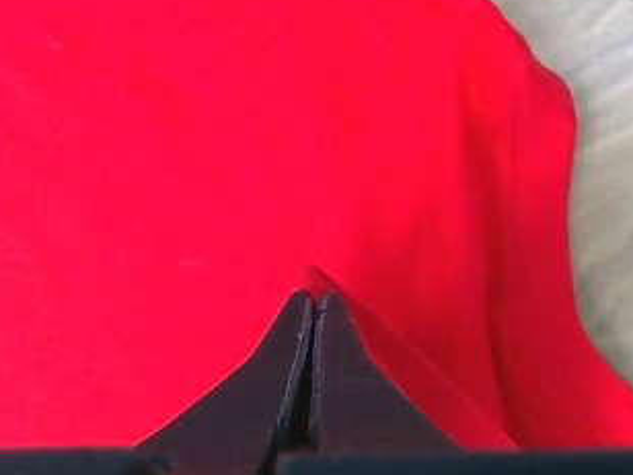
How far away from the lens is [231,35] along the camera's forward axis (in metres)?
0.294

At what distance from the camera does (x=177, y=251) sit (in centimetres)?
31.2

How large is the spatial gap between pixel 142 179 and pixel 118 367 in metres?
0.076

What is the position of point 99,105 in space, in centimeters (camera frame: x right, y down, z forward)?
(-8.4, -5.1, 31.6)

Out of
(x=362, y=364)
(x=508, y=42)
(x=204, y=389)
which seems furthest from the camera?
(x=204, y=389)

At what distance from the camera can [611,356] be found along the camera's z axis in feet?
0.853

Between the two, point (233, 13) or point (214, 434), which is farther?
point (233, 13)

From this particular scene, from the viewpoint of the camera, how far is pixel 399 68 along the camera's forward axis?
269 millimetres

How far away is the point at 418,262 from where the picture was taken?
0.268 meters

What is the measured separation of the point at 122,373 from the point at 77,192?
74 mm

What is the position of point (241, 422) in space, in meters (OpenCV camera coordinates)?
(-0.008, 0.020, 0.088)

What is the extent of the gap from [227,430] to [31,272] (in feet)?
0.895

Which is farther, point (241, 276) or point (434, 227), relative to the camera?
point (241, 276)

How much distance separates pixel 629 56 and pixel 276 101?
0.397 ft

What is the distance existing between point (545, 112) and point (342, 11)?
0.078 meters

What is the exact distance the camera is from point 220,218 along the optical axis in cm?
30.3

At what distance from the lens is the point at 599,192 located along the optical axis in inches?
10.09

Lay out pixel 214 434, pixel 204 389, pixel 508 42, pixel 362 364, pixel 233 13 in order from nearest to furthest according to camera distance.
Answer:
pixel 214 434
pixel 362 364
pixel 508 42
pixel 233 13
pixel 204 389

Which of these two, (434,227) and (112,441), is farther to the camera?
(112,441)

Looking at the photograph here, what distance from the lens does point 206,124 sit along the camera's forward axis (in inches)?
11.85

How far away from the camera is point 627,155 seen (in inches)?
9.93

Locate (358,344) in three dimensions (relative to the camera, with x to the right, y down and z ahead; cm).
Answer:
(0.6, 1.5, 11.7)
